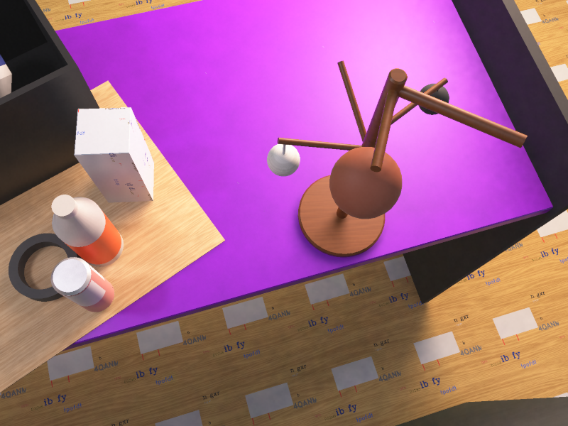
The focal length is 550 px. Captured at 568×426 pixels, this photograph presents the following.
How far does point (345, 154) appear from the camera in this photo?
21.65 inches

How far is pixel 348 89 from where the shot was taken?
0.679 metres

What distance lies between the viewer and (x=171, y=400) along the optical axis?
5.225 ft

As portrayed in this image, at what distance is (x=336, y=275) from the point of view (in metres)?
1.741

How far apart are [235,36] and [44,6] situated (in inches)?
53.91

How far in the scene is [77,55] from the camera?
1.009 meters

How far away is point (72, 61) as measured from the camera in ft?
2.444

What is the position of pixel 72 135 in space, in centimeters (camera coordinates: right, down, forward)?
(-33.2, -12.2, 86.0)

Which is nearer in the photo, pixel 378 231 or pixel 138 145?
pixel 138 145

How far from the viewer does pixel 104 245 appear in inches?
31.60

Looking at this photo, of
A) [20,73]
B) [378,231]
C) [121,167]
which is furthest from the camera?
[20,73]

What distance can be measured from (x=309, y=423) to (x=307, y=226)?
0.906 m

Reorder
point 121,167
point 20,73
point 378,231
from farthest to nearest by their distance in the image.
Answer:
1. point 20,73
2. point 378,231
3. point 121,167

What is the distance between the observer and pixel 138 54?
1.015 m

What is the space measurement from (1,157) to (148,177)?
8.33 inches

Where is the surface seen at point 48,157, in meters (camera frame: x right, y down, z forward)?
(-0.375, -0.089, 0.870)

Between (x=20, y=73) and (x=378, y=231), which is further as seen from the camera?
(x=20, y=73)

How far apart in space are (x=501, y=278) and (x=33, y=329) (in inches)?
56.08

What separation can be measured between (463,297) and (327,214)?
1000mm

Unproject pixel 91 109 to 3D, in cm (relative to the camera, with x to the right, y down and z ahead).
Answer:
(-27.0, -14.5, 76.6)

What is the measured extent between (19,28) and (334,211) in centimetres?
63.2

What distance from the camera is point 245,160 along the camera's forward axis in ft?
3.113

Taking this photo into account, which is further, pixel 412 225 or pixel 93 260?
pixel 412 225
